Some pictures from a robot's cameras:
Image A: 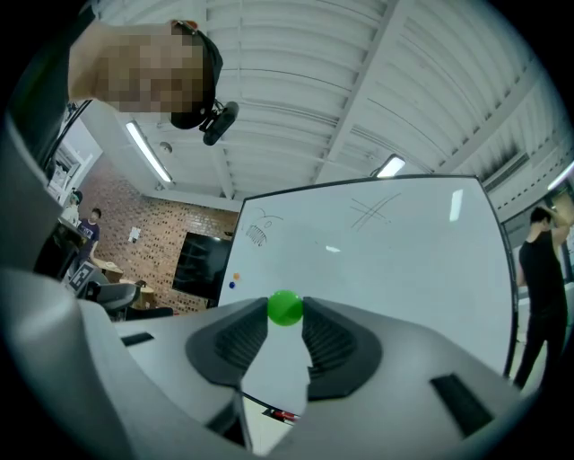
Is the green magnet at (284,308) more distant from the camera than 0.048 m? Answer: Yes.
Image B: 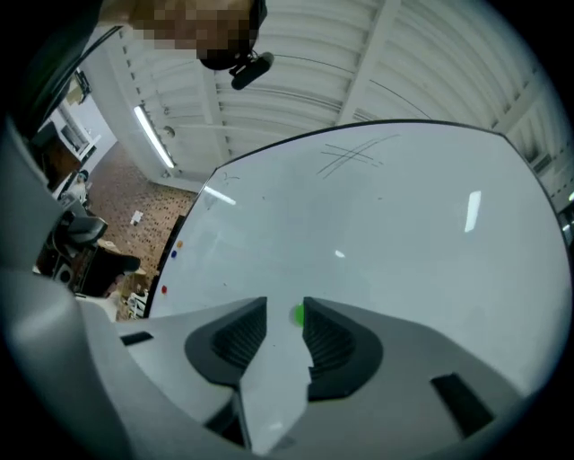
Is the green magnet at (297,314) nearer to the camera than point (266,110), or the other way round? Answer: The green magnet at (297,314).
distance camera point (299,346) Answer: 0.14 m.
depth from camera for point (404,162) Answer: 0.20 m.
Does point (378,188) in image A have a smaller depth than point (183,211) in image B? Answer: Yes.
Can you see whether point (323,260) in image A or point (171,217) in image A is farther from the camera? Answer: Point (171,217) in image A.
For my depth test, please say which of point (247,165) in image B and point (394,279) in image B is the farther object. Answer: Point (247,165) in image B.
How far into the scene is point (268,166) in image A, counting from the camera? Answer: 1.96 m.
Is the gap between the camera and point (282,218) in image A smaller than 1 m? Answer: Yes.
